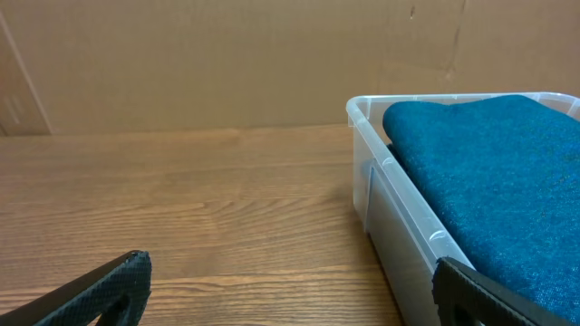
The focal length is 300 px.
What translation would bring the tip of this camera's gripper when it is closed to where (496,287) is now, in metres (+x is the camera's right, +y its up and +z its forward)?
(0.051, 0.003, -0.024)

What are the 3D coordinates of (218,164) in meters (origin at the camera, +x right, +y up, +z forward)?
(-0.120, -0.001, 0.486)

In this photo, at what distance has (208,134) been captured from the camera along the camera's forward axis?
58.6cm

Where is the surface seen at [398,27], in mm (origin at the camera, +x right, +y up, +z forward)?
(201, 256, 551)

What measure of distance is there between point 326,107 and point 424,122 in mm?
350

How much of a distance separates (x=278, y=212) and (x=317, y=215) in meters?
0.05

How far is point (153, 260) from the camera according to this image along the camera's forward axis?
312 millimetres

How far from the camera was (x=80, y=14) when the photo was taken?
19.51 inches

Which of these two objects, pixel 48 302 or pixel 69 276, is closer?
pixel 48 302

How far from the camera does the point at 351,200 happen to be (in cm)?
39.9

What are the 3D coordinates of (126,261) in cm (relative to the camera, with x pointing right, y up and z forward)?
(-4.7, -2.8, 8.3)

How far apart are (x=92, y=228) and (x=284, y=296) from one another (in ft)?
0.82

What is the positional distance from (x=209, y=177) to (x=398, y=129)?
0.947 ft

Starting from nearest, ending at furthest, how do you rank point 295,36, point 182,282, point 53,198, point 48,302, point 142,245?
point 48,302 → point 182,282 → point 142,245 → point 53,198 → point 295,36

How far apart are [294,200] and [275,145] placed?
170mm

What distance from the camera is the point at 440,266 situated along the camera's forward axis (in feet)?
0.30

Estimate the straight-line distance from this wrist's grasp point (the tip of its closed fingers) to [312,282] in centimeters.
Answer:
21.0

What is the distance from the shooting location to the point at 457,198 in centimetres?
19.6

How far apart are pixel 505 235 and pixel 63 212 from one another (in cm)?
47.2

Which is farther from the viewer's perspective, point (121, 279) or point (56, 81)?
point (56, 81)

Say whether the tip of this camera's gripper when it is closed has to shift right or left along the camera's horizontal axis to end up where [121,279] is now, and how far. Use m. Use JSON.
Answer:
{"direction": "left", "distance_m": 0.046}

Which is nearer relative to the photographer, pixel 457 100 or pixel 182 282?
pixel 182 282

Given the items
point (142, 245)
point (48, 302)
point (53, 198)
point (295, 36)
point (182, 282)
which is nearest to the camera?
point (48, 302)

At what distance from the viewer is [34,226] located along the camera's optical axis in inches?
14.08

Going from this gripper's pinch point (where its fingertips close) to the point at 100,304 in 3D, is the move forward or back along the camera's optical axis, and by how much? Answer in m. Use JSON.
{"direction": "back", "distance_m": 0.024}

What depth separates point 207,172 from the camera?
464 mm

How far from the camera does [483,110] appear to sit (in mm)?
288
